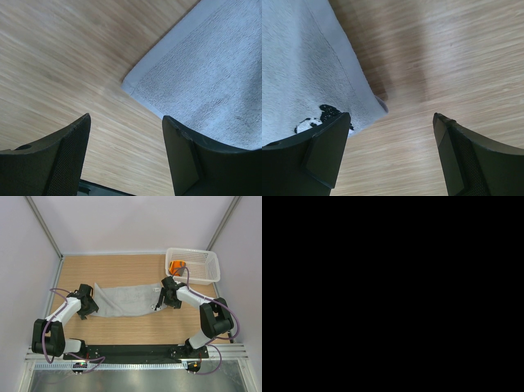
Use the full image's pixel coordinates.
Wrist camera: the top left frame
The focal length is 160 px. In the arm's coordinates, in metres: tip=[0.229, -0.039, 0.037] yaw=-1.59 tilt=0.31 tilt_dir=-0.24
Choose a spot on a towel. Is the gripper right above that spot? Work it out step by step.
Towel: at (205, 69)
Spot straight below the gripper: (125, 100)
Gap right in the image ~ 0.078 m
Gap up in the image ~ 0.035 m
Image right, in the arm's axes = (cos(yaw), sin(yaw)) = (cos(-1.59), sin(-1.59)) = (-0.019, -1.000)
Image up, in the arm's axes = (-sin(yaw), cos(yaw)) = (1.000, -0.019)
Move = gap right * image right + gap up * image up = 0.078 * (-0.019, -1.000) + 0.035 * (1.000, -0.019) = (0.034, -0.079) m
Goal = tip + move = (0.229, -0.039) + (0.034, -0.079) = (0.263, -0.118) m
Distance to move = sqrt(0.034**2 + (-0.079)**2) = 0.086 m
Lined up (within 0.02 m)? 0.086 >= 0.02, so no
